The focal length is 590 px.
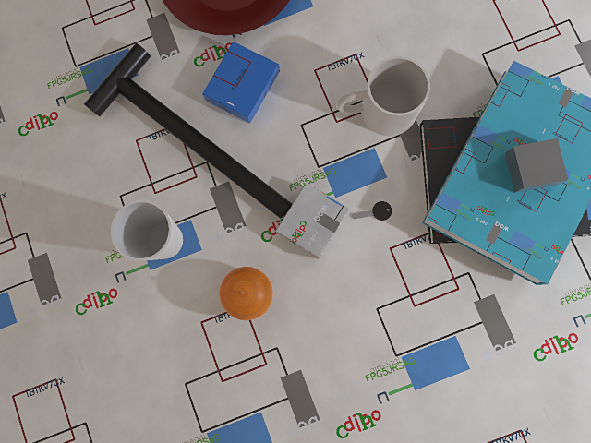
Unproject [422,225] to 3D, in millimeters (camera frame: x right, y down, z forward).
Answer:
(165, 5, 774)

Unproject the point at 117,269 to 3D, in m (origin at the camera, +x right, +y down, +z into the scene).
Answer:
(-0.236, 0.064, 0.776)

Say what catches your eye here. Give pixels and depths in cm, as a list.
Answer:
- box [312, 221]: 74.9 cm
- block [536, 165]: 69.1 cm
- hammer [179, 127]: 77.4 cm

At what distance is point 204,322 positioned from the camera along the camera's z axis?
76.4cm

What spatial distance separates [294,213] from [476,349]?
285mm

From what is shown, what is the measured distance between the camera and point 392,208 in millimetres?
778

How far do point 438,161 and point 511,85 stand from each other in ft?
0.415

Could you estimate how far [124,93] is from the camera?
0.788 metres

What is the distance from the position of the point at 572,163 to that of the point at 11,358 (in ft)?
2.461

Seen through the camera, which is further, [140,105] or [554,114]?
[140,105]

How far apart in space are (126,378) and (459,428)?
0.423 m

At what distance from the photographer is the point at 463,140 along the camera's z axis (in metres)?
0.766

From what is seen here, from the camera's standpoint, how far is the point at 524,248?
2.331 feet

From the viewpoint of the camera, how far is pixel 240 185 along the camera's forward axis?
0.769 m

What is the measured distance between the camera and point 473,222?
716 mm

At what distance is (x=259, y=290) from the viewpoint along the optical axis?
711mm
